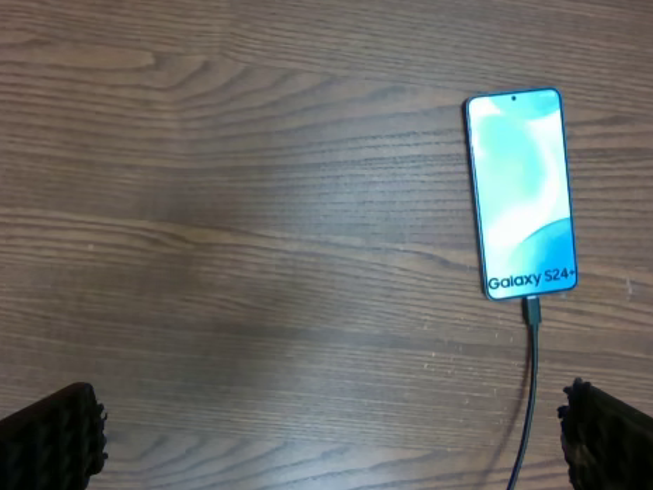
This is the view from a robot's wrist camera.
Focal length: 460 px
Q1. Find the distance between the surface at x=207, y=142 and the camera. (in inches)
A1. 13.2 in

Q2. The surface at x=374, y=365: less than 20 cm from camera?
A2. Nope

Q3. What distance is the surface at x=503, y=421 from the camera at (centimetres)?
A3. 36.9 cm

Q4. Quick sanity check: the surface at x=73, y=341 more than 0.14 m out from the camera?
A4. Yep

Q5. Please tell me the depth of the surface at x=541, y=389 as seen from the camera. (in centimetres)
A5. 37.1 cm

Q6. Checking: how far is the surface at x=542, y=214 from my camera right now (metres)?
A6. 0.353 m

